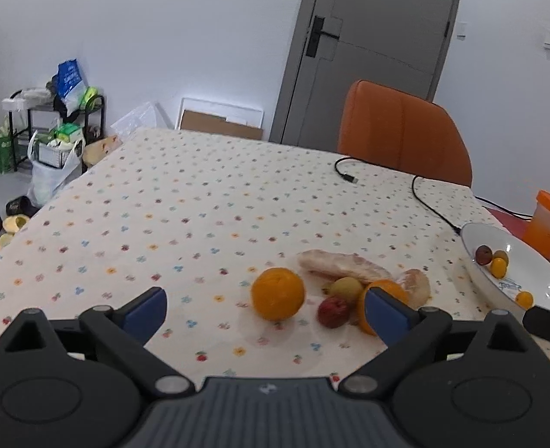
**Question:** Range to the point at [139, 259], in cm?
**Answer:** 25.3

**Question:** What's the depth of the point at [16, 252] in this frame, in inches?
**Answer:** 8.2

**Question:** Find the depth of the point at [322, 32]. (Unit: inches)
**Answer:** 57.6

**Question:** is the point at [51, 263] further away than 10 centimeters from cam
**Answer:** yes

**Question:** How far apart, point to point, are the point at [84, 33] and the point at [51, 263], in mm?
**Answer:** 1845

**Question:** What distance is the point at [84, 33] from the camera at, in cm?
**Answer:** 136.5

